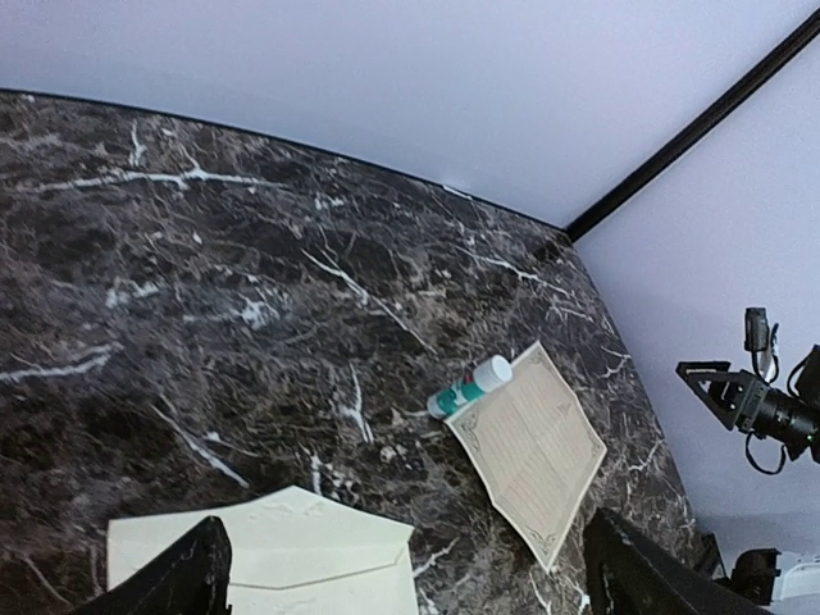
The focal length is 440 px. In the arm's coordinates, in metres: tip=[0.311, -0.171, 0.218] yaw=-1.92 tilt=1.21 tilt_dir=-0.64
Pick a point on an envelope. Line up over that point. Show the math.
Envelope: at (311, 556)
Going straight down, the gripper lands at: (209, 572)
Offset right in the image ≈ 0.068 m
Offset up in the image ≈ 0.021 m
Image right, in the arm's axes = (cos(yaw), sin(yaw)) = (cos(-1.92), sin(-1.92)) = (-0.342, -0.940)
Image up, in the arm's axes = (-sin(yaw), cos(yaw)) = (0.940, -0.342)
Move = offset right · image right + offset up · image up = 0.068 · (-0.342, -0.940) + 0.021 · (0.940, -0.342) = (-0.004, -0.071) m
Target = tip + move = (0.311, -0.171) + (-0.004, -0.071) = (0.307, -0.242) m
Distance to move = √((-0.004)² + (-0.071)²) = 0.071 m
Lined up already (within 0.02 m)? 0.071 ≥ 0.02, so no
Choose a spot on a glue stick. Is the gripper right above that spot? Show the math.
Glue stick: at (493, 372)
Going straight down, the gripper lands at: (209, 572)
Offset right in the image ≈ 0.172 m
Offset up in the image ≈ 0.165 m
Image right, in the arm's axes = (cos(yaw), sin(yaw)) = (cos(-1.92), sin(-1.92)) = (-0.342, -0.940)
Image up, in the arm's axes = (-sin(yaw), cos(yaw)) = (0.940, -0.342)
Move = offset right · image right + offset up · image up = 0.172 · (-0.342, -0.940) + 0.165 · (0.940, -0.342) = (0.096, -0.218) m
Target = tip + move = (0.311, -0.171) + (0.096, -0.218) = (0.407, -0.389) m
Distance to move = √(0.096² + (-0.218)²) = 0.238 m
Lined up (within 0.02 m)? 0.238 ≥ 0.02, so no
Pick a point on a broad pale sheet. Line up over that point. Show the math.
Broad pale sheet: at (536, 451)
Going straight down, the gripper lands at: (209, 572)
Offset right in the image ≈ 0.318 m
Offset up in the image ≈ 0.150 m
Image right, in the arm's axes = (cos(yaw), sin(yaw)) = (cos(-1.92), sin(-1.92)) = (-0.342, -0.940)
Image up, in the arm's axes = (-sin(yaw), cos(yaw)) = (0.940, -0.342)
Move = offset right · image right + offset up · image up = 0.318 · (-0.342, -0.940) + 0.150 · (0.940, -0.342) = (0.032, -0.350) m
Target = tip + move = (0.311, -0.171) + (0.032, -0.350) = (0.343, -0.521) m
Distance to move = √(0.032² + (-0.350)²) = 0.351 m
Lined up already (within 0.02 m)? 0.351 ≥ 0.02, so no
